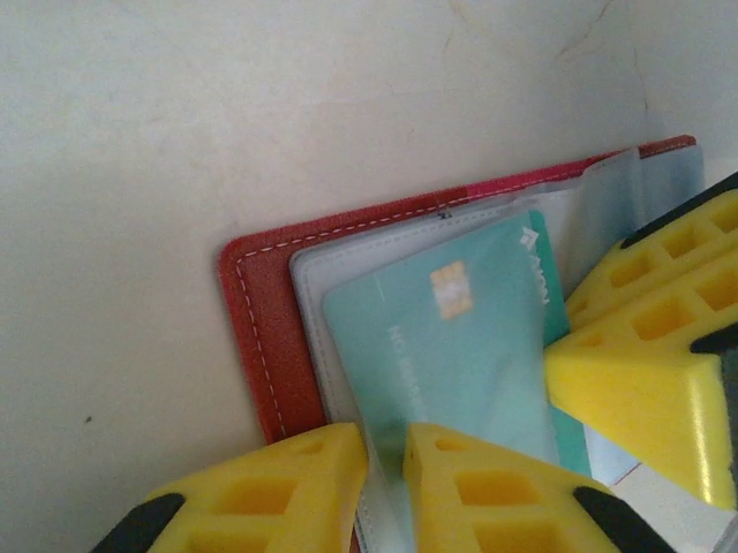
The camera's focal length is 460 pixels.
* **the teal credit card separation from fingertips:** 0.03m
